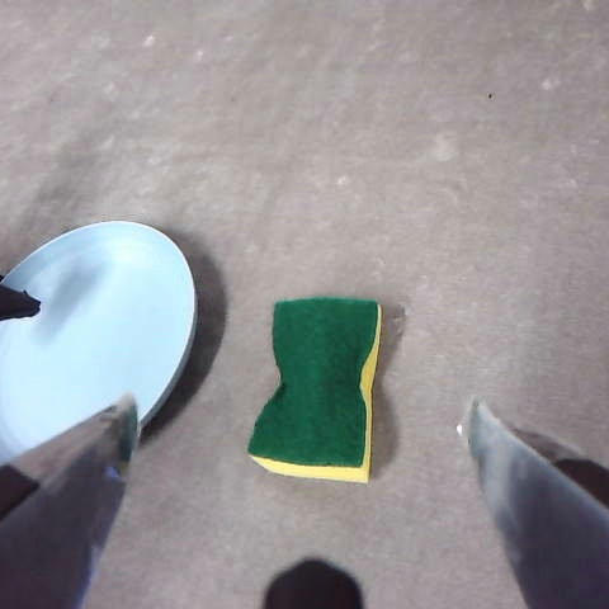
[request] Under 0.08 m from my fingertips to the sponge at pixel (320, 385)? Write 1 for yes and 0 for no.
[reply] 0
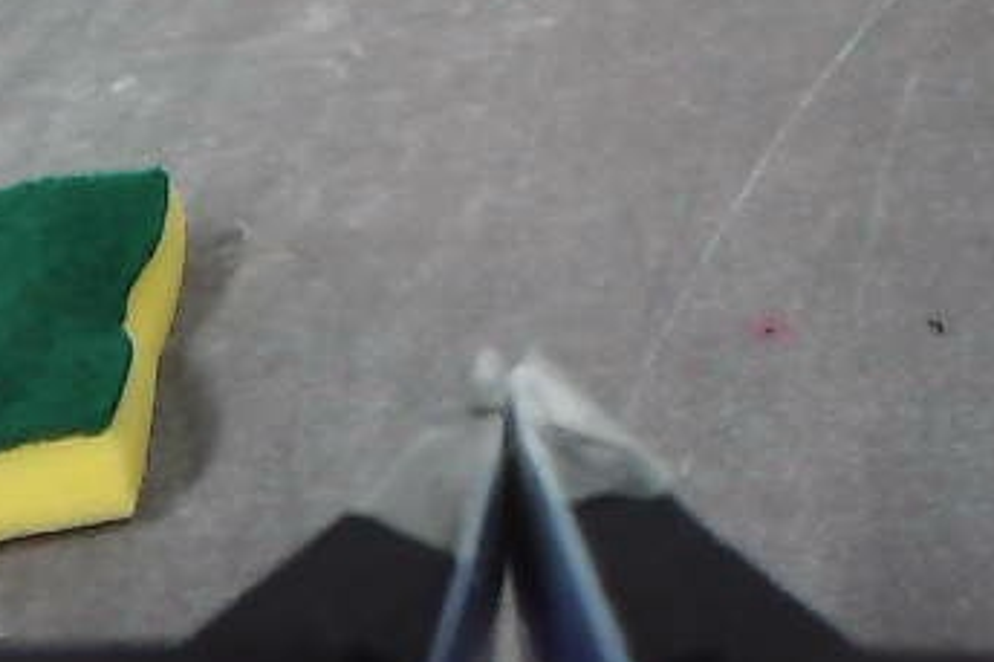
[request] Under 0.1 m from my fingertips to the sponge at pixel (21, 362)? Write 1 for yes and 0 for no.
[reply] 0
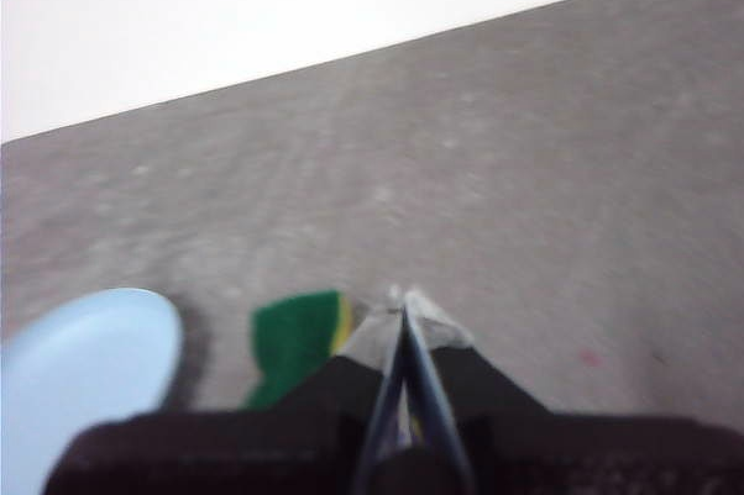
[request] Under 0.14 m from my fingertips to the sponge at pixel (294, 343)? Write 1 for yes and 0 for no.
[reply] 0
